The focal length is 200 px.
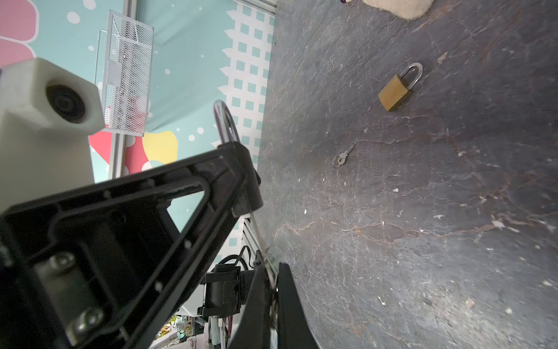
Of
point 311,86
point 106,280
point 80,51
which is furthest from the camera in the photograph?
point 80,51

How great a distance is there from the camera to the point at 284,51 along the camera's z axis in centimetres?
52.2

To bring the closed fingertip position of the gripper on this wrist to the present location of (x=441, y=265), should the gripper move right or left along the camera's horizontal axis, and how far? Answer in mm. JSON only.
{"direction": "right", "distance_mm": 130}

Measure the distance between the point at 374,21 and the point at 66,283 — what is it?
329 millimetres

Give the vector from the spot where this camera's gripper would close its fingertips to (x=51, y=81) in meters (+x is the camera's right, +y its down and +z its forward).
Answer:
(-0.111, -0.091, 0.004)

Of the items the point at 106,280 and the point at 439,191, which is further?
the point at 439,191

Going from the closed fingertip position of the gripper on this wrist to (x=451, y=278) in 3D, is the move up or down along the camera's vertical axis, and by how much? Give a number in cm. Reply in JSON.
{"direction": "down", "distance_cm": 2.7}

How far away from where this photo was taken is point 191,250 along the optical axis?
0.070m

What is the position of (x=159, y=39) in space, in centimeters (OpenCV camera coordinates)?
(-35.5, -37.0, 60.7)

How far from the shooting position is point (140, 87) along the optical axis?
47.7 centimetres

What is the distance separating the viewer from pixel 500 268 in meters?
0.122

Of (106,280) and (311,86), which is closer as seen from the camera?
(106,280)

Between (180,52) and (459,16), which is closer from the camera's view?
(459,16)

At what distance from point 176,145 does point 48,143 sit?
1.918 feet

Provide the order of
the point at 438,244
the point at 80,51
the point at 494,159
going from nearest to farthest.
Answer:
the point at 494,159 → the point at 438,244 → the point at 80,51

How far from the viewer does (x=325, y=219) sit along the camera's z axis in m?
0.287

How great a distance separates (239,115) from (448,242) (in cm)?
65.8

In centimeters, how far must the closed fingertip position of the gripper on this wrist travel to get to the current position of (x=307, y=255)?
25.0

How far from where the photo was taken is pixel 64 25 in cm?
52.7

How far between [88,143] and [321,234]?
27.6cm

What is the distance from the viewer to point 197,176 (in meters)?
0.074

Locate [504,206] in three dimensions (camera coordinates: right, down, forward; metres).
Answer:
(0.145, 0.023, 0.123)

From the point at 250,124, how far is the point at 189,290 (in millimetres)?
663

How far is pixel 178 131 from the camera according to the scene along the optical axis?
644 mm

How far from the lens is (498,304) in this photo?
121mm

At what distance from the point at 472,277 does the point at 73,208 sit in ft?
0.738

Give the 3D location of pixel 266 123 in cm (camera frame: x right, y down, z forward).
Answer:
(-2.6, -12.7, 61.1)
